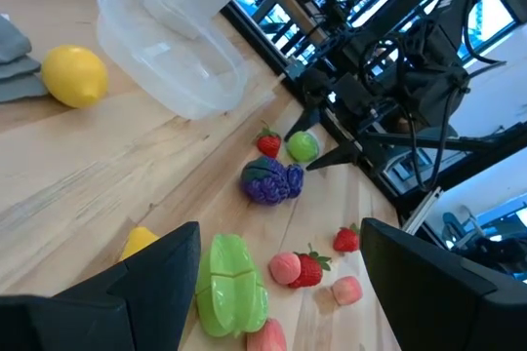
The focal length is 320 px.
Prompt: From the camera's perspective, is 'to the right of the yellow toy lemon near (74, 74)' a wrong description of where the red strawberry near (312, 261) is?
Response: no

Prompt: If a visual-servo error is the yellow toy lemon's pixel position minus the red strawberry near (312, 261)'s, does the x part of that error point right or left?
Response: left

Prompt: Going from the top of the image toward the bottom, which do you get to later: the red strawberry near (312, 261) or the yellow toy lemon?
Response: the red strawberry

